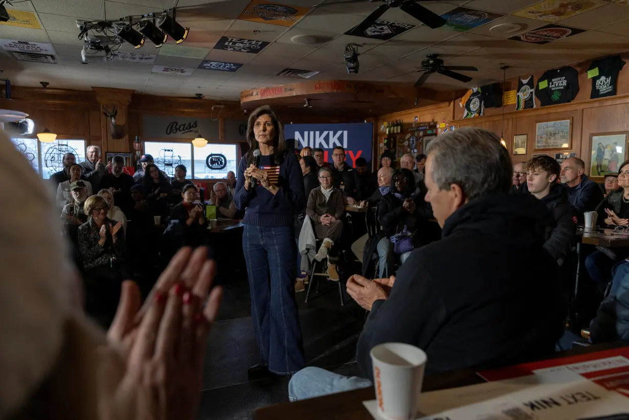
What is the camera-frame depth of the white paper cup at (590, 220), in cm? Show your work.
Opposite edges: (590, 211), (590, 231)
True span across the line of sight ≈ 17.9 cm
Span in the image = 231 − 211 = 20 px
Focal length ≈ 410 px
Distance = focal length × true span ÷ span in the image = 410 × 17.9 ÷ 20 = 366.9 cm
